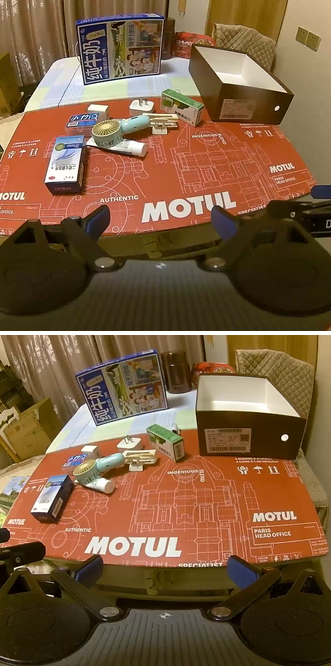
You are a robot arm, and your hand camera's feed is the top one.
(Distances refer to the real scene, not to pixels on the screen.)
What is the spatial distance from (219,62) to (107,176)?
0.636m

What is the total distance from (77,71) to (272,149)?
0.742 metres

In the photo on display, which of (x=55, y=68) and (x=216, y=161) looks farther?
(x=55, y=68)

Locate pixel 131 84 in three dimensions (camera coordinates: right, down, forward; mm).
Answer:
(-114, -272, 587)

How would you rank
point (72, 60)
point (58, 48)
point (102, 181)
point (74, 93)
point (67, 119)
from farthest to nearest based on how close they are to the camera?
point (58, 48) → point (72, 60) → point (74, 93) → point (67, 119) → point (102, 181)

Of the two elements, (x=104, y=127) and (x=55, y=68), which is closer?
(x=104, y=127)

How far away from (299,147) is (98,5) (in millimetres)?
1845

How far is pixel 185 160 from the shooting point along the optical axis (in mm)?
397

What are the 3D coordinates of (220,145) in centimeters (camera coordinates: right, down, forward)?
(12.9, -4.8, 43.6)

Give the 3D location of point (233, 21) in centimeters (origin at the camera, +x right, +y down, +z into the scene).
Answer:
(36.3, -74.6, 73.4)

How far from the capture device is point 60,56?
1335 millimetres

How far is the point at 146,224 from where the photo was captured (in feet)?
0.986

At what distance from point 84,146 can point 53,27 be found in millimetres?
1579

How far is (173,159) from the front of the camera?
1.302 ft

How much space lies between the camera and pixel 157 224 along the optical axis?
30.3 centimetres

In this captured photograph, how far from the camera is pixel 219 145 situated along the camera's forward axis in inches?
17.09

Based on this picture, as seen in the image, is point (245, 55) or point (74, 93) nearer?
point (74, 93)

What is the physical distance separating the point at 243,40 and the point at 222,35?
131mm

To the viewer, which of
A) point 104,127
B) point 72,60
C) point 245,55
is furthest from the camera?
point 72,60

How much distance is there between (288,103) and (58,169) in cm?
60.2

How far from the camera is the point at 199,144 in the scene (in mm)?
430

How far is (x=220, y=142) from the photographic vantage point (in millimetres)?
441

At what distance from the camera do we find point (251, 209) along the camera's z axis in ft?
1.087
